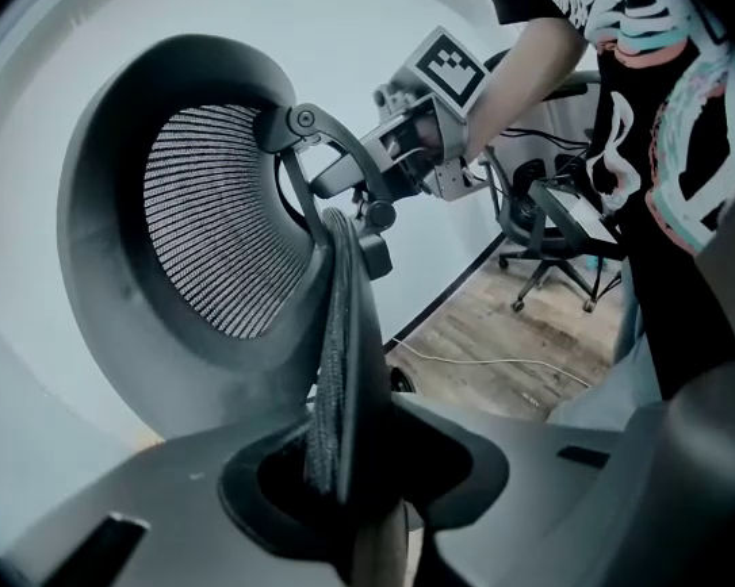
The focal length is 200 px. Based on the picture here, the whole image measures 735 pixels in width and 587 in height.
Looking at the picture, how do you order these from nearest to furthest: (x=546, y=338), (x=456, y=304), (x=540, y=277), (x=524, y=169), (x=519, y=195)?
1. (x=524, y=169)
2. (x=519, y=195)
3. (x=546, y=338)
4. (x=540, y=277)
5. (x=456, y=304)

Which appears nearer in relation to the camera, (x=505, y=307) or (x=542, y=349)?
(x=542, y=349)

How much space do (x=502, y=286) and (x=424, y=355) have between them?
0.63 metres

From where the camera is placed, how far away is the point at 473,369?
887 millimetres

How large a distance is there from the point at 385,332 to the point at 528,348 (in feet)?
2.44

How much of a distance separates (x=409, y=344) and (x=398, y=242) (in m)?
0.59

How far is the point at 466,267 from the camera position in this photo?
126.2cm

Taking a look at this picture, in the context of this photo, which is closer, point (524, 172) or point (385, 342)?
point (524, 172)

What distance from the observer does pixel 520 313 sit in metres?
0.94

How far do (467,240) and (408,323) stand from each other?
2.126ft

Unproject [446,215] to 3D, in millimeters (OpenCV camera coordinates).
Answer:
(444, -440, 1080)

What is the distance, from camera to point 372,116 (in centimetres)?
73.2

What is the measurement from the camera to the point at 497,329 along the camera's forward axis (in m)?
0.96

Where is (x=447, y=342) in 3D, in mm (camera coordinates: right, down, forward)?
(437, 268, 1061)

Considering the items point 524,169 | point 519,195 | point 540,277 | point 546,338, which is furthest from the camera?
point 540,277

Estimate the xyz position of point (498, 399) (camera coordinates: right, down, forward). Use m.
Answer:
(0.567, 0.451, 0.736)

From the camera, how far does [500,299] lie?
105.7 cm

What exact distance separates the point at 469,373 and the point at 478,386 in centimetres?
7.6

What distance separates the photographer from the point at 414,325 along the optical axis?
1220 mm

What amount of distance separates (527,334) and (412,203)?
0.86m

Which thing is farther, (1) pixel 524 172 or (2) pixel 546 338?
(2) pixel 546 338

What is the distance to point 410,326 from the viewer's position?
1.21m

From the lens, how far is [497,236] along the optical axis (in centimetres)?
129.6
